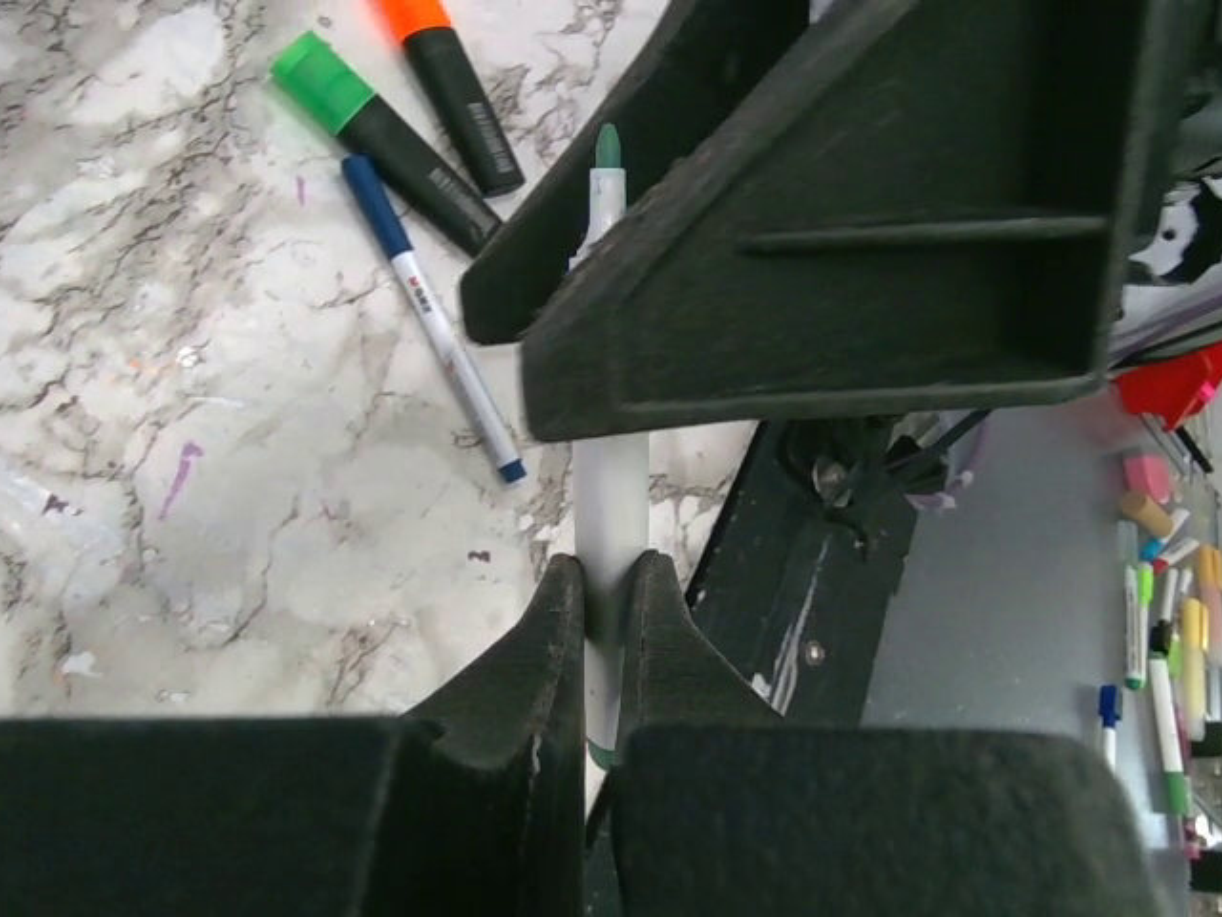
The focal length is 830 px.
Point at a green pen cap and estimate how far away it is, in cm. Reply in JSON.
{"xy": [314, 75], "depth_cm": 31.5}
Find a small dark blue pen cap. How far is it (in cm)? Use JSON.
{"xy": [359, 170], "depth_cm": 32.1}
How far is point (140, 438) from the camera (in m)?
0.257
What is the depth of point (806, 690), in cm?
41.2
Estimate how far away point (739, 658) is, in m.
0.393
